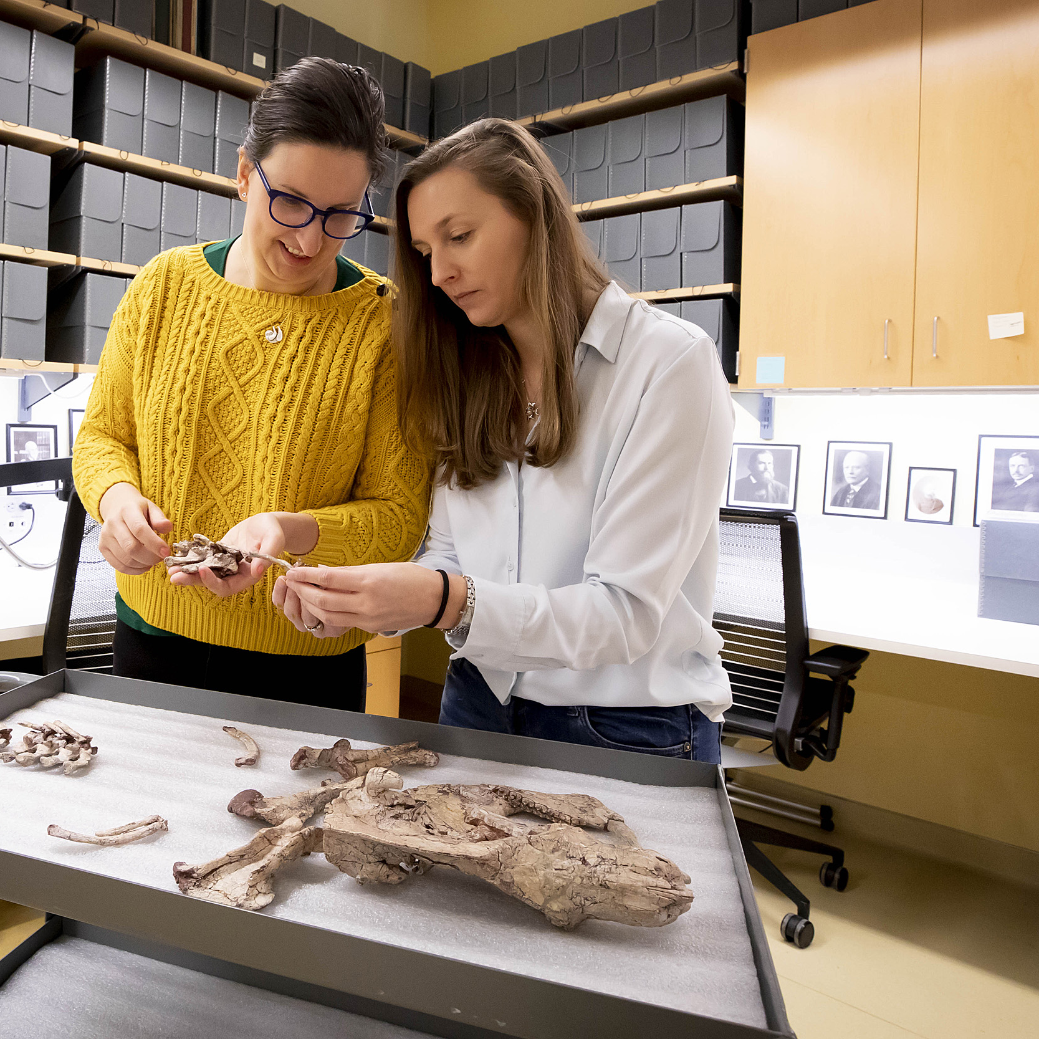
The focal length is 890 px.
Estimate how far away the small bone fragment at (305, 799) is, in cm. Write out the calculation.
Edge pixels: (231, 812), (402, 782)
Real size ≈ 16.1 cm
Apparent size = √((402 − 231)² + (812 − 782)²) = 174 px
Depth = focal length × real size / apparent size = 890 × 16.1 / 174 = 82.4 cm
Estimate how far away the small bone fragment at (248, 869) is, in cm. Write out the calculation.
Edge pixels: (180, 890), (322, 834)
Real size ≈ 12.1 cm
Apparent size = √((322 − 180)² + (890 − 834)²) = 153 px
Depth = focal length × real size / apparent size = 890 × 12.1 / 153 = 70.4 cm
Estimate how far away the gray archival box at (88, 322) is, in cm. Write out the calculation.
Edge pixels: (85, 270), (85, 363)
Real size ≈ 28.6 cm
Apparent size = 363 − 270 = 93 px
Depth = focal length × real size / apparent size = 890 × 28.6 / 93 = 273.7 cm
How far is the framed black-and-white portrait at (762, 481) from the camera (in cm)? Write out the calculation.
Edge pixels: (729, 477), (798, 477)
Real size ≈ 25.9 cm
Apparent size = 798 − 729 = 69 px
Depth = focal length × real size / apparent size = 890 × 25.9 / 69 = 334.1 cm
